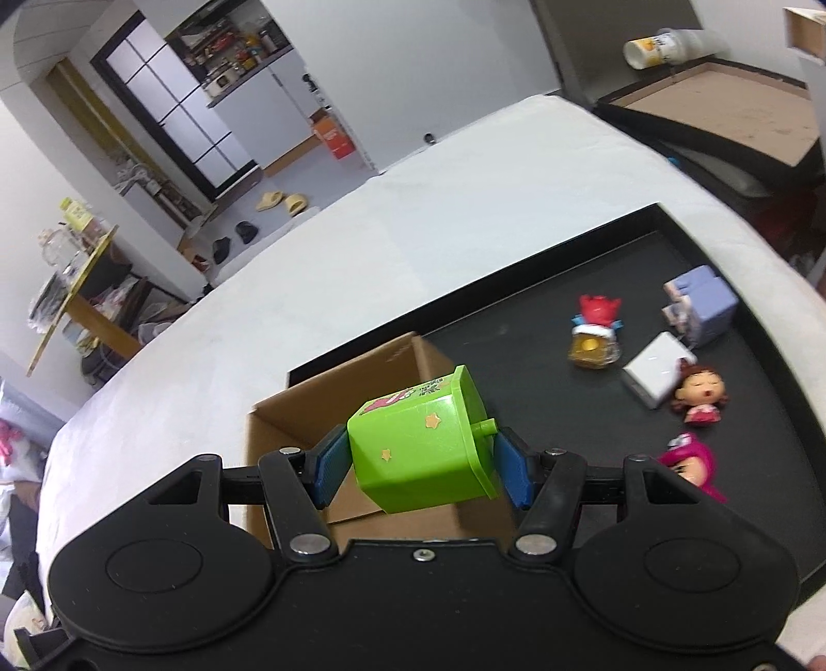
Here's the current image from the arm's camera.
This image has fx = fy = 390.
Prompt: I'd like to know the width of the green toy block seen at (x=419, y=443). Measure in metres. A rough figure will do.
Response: Approximately 0.05 m.

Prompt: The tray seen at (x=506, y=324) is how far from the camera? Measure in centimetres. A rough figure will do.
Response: Approximately 32 cm.

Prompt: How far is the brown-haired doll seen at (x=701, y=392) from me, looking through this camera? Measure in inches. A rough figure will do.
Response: Approximately 8 in.

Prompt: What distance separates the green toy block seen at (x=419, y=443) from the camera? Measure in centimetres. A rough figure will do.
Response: Approximately 12 cm.

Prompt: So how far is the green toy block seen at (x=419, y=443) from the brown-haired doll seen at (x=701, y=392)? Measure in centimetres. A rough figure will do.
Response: Approximately 20 cm.

